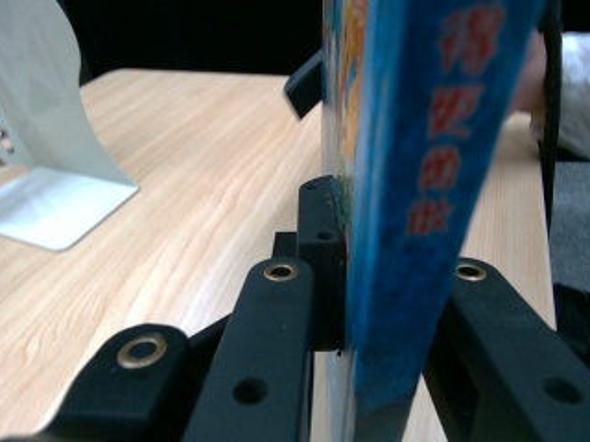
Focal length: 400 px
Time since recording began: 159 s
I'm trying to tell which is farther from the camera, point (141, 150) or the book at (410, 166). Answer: Point (141, 150)
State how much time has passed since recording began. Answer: 159 seconds
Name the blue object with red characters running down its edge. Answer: It looks like a book, seen from its spine.
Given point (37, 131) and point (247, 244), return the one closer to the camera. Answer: Point (247, 244)
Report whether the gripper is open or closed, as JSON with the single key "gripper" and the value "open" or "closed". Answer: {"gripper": "open"}
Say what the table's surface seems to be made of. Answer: The table's surface seems to be made of light-coloured wood or a wood-effect laminate.
